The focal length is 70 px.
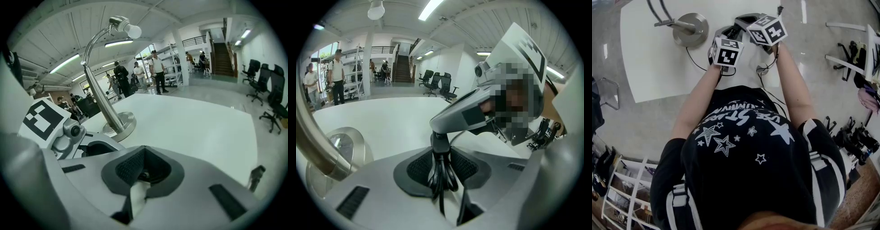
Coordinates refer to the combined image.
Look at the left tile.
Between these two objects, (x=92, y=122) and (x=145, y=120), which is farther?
(x=92, y=122)

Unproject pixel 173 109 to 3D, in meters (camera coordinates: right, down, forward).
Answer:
(0.111, -0.014, 0.247)

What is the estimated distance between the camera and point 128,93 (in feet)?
8.774

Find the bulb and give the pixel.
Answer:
(131, 31)

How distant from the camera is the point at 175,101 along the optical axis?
29.2 cm

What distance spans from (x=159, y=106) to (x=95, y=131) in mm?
339

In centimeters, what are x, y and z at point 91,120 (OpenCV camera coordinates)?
(-41.1, 5.4, 44.6)

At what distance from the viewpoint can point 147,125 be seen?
0.737 ft

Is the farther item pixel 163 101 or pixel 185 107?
pixel 163 101

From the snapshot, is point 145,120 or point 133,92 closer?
point 145,120

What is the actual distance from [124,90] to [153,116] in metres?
2.634

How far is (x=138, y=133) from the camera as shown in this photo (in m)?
0.208

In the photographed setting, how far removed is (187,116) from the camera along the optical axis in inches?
7.59

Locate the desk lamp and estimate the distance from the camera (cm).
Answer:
(104, 101), 18.7 cm

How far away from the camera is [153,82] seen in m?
3.722

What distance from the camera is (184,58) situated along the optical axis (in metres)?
2.162

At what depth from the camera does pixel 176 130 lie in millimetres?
172

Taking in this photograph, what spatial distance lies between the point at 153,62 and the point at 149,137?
269.3 cm

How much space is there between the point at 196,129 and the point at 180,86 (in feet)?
8.742
